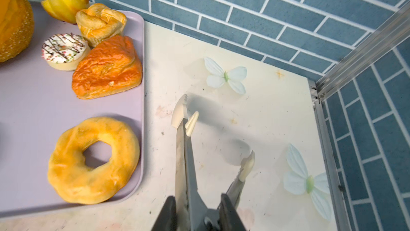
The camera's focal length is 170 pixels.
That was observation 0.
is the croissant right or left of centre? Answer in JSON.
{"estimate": "left"}
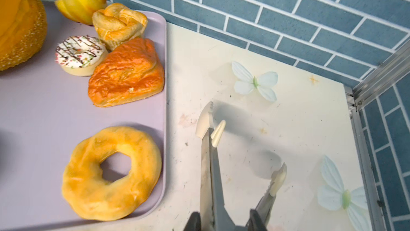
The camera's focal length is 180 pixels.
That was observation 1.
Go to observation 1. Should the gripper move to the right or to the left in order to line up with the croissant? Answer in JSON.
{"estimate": "left"}
